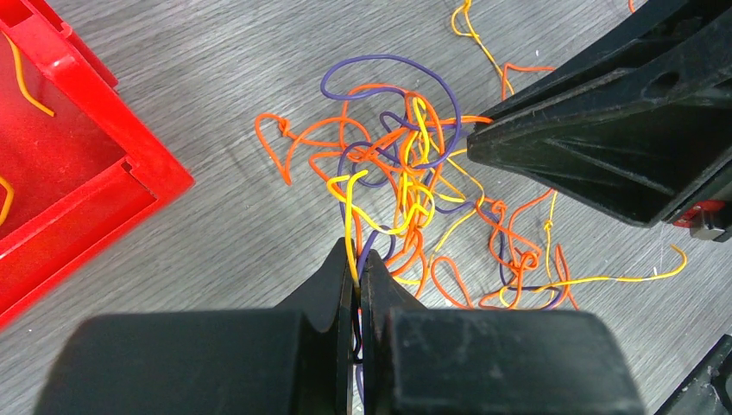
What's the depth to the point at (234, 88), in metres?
0.186 m

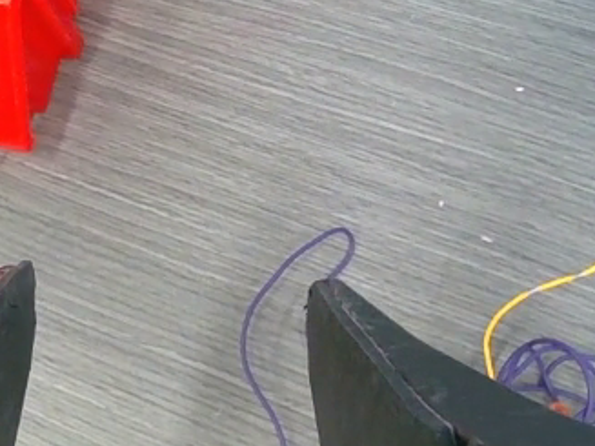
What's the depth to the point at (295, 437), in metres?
0.302 m

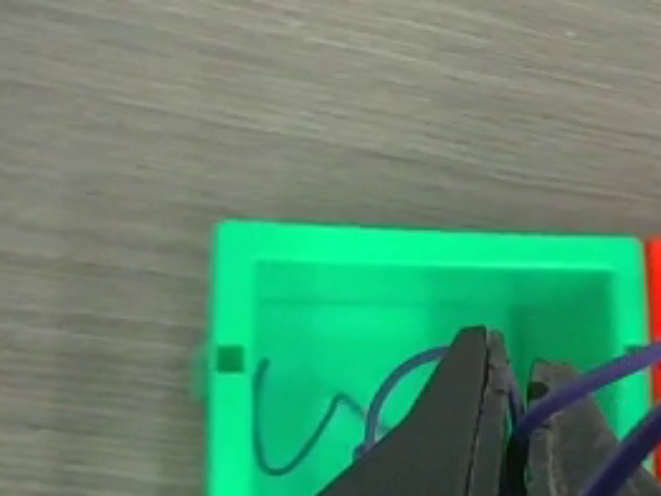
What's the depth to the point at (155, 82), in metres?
0.372 m

